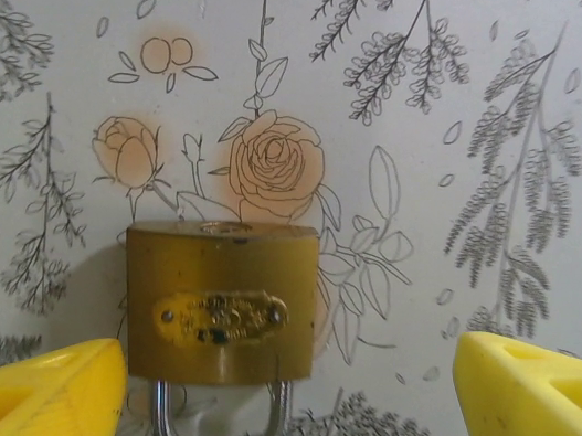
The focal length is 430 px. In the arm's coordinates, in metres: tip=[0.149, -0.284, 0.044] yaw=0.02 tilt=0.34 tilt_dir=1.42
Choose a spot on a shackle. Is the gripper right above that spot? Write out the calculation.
Shackle: pixel (161, 431)
Going straight down, the gripper lands at: (286, 331)
Error right in the image ≈ -0.035 m
Error up in the image ≈ -0.031 m
Image right, in the arm's axes = (cos(yaw), sin(yaw)) = (cos(0.02), sin(0.02)) = (1.000, 0.020)
Image up, in the arm's axes = (-sin(yaw), cos(yaw)) = (-0.020, 1.000)
Move = error right × image right + error up × image up = -0.035 × (1.000, 0.020) + (-0.031) × (-0.020, 1.000) = (-0.034, -0.032) m
New position = tip + move = (0.149, -0.284) + (-0.034, -0.032) = (0.115, -0.316) m
Distance to move = √((-0.034)² + (-0.032)²) = 0.047 m
Lined up (within 0.02 m)? 0.047 ≥ 0.02, so no
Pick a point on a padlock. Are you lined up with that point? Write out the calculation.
Padlock: pixel (221, 317)
Going straight down, the gripper lands at: (286, 331)
Error right in the image ≈ -0.016 m
Error up in the image ≈ 0.004 m
Image right, in the arm's axes = (cos(yaw), sin(yaw)) = (cos(0.02), sin(0.02)) = (1.000, 0.020)
Image up, in the arm's axes = (-sin(yaw), cos(yaw)) = (-0.020, 1.000)
Move = error right × image right + error up × image up = -0.016 × (1.000, 0.020) + 0.004 × (-0.020, 1.000) = (-0.016, 0.004) m
New position = tip + move = (0.149, -0.284) + (-0.016, 0.004) = (0.133, -0.280) m
Distance to move = √((-0.016)² + 0.004²) = 0.016 m
Lined up (within 0.02 m)? 0.016 < 0.02, so yes
